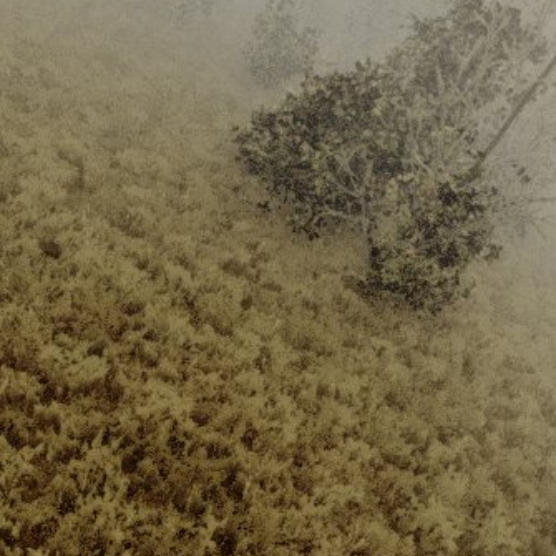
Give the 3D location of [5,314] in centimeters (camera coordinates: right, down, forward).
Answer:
(-313, 42, 642)

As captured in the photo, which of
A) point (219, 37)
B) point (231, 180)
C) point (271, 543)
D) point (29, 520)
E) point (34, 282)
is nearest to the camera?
point (29, 520)

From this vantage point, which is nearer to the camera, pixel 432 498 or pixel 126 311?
pixel 432 498

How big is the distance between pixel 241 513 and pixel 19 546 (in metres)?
2.01

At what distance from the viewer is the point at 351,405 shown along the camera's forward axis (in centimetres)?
806

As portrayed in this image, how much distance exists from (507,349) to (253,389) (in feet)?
22.1

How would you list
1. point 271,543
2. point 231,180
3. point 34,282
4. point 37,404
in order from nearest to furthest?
point 271,543, point 37,404, point 34,282, point 231,180

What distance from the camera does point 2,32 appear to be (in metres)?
13.4

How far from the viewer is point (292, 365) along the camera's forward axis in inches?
331

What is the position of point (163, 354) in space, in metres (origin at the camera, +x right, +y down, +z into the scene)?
(-1.46, 0.99, 7.04)

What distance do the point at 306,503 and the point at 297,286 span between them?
4.25m

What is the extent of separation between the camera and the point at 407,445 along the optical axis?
719cm

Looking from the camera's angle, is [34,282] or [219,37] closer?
[34,282]

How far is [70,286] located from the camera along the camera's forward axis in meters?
7.20

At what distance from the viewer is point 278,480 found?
6.16m

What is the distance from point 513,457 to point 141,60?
14.6m

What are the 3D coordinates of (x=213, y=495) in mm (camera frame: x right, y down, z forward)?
(-640, 2220, 5502)

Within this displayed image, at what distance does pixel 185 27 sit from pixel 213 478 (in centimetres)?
2259

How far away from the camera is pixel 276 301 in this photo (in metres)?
9.13

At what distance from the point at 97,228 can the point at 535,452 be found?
7967 millimetres

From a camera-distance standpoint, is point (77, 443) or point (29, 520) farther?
point (77, 443)

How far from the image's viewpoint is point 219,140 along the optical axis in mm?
14808

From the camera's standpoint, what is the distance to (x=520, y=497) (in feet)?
24.4
